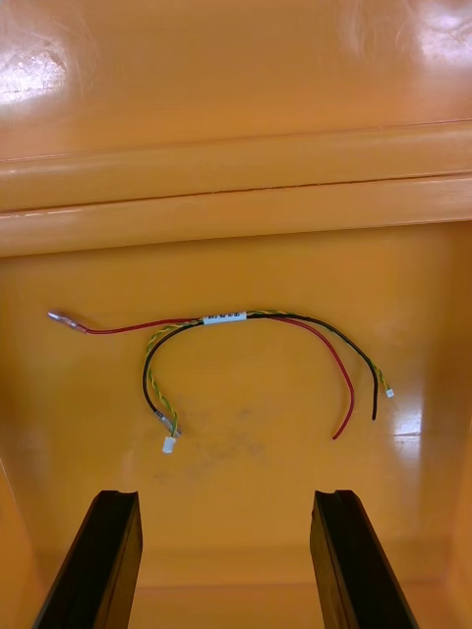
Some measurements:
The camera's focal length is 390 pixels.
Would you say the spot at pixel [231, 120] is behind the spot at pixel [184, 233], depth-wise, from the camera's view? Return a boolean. true
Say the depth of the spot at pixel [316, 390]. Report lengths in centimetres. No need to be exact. 23 cm
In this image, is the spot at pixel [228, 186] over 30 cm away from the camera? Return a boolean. false
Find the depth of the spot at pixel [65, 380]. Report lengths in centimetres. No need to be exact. 23 cm
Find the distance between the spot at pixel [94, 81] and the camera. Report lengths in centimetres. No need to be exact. 17 cm
